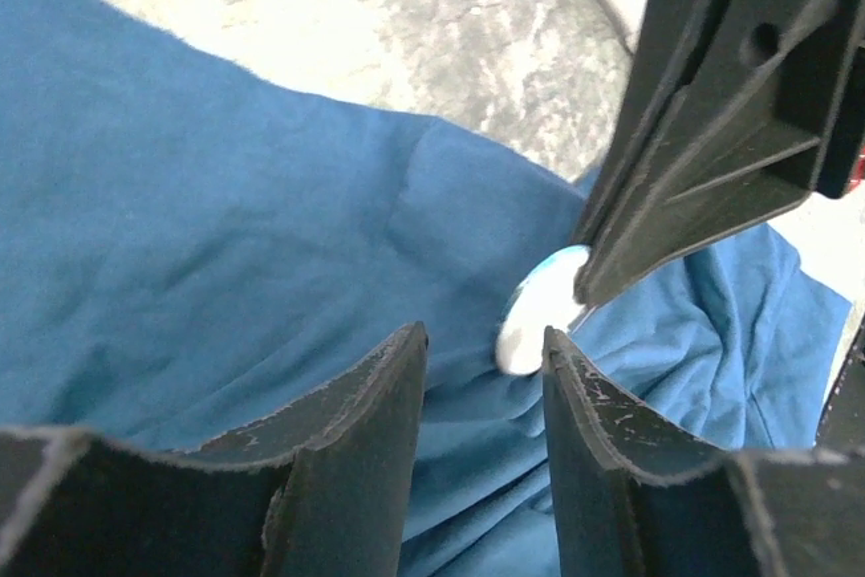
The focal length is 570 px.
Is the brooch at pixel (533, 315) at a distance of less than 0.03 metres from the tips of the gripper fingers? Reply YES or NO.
YES.
